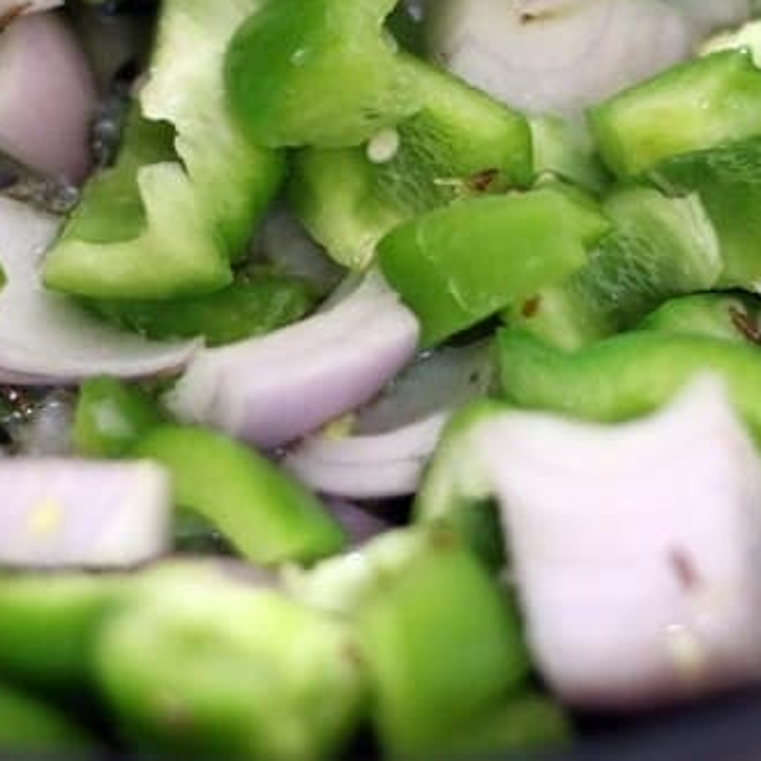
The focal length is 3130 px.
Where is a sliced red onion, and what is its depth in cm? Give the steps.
Location: (637, 549)
Endpoints: (582, 423), (697, 695)
Span in pixels = √((697 - 582)² + (695 - 423)²) = 295 px
Actual span ≈ 2.8 cm
Distance from the camera = focal length · actual span / span in pixels = 3130 · 2.8 / 295 = 29.7 cm
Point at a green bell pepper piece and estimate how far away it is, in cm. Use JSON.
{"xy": [206, 151], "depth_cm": 34.9}
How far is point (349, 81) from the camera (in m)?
0.343
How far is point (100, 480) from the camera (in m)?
0.311
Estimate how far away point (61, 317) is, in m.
0.345
